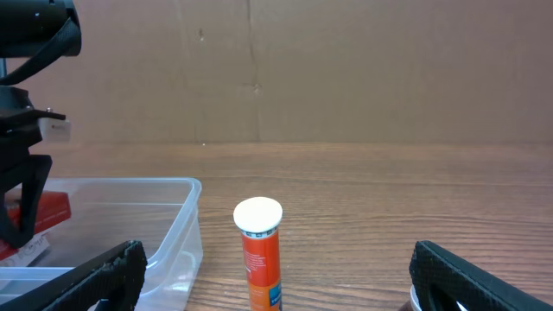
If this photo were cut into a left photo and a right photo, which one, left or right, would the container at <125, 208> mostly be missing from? Right.
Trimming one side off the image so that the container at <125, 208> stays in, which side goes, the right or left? Right.
